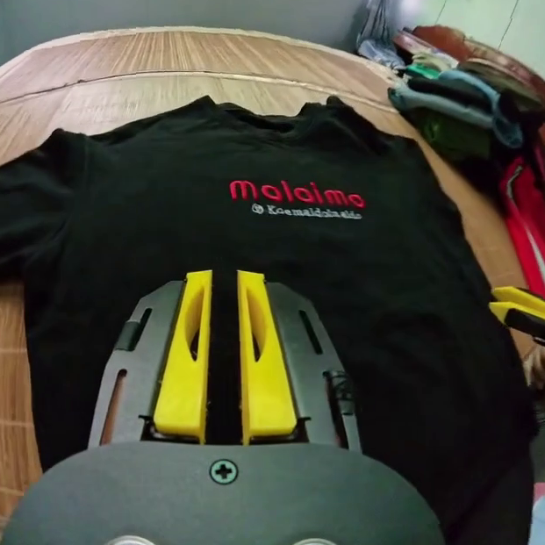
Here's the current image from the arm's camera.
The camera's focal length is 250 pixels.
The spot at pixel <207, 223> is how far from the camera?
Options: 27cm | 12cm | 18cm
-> 27cm
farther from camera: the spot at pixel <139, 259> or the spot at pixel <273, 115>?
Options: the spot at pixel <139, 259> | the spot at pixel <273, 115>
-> the spot at pixel <273, 115>
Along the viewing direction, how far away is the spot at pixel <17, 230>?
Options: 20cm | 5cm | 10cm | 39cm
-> 20cm
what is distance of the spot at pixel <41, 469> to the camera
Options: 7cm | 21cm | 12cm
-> 12cm
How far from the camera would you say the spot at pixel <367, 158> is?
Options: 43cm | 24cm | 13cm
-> 43cm
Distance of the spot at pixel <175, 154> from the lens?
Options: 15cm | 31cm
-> 31cm
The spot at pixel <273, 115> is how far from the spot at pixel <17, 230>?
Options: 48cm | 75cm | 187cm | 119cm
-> 48cm
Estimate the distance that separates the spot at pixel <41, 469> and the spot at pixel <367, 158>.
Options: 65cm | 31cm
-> 65cm
